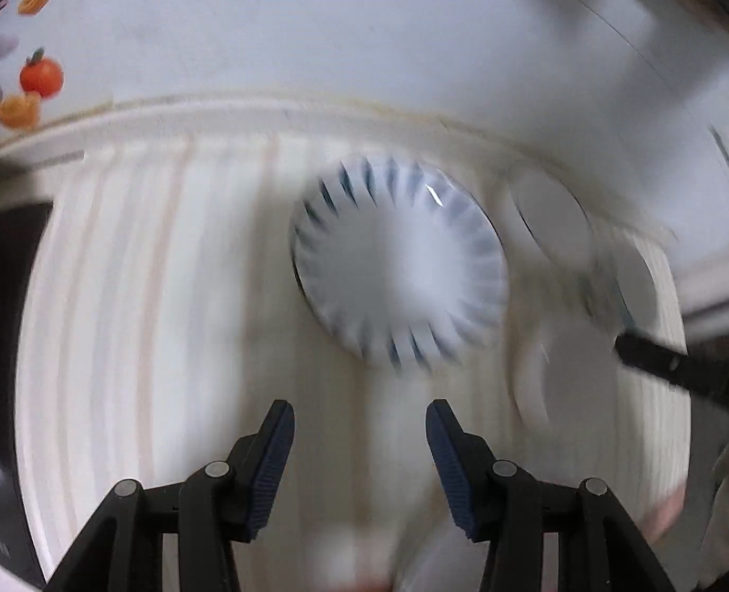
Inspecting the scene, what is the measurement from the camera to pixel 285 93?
25.6 centimetres

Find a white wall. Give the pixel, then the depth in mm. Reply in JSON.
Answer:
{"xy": [356, 44], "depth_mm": 214}

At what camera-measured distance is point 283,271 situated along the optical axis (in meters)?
0.242

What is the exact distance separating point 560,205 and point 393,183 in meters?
0.175

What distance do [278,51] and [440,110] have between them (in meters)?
0.170

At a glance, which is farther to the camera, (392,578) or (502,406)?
(502,406)

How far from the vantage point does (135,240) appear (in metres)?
0.217

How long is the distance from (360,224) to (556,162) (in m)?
0.281

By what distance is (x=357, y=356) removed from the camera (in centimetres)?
23.5

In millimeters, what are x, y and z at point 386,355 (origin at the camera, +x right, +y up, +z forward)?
(17, -45, 241)

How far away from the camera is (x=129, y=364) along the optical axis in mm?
188

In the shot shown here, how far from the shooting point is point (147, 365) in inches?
7.56

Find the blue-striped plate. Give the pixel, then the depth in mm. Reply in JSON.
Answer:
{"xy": [401, 265], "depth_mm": 270}

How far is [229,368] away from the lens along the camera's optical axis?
0.208 meters

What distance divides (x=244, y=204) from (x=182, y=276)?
0.079m

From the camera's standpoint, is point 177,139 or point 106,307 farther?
point 177,139

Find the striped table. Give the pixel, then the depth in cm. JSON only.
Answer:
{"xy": [144, 302], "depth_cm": 20.5}

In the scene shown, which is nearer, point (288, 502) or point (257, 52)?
point (288, 502)

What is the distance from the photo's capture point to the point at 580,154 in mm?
313

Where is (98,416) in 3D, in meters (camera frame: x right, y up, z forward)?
(-0.200, -0.085, 0.167)
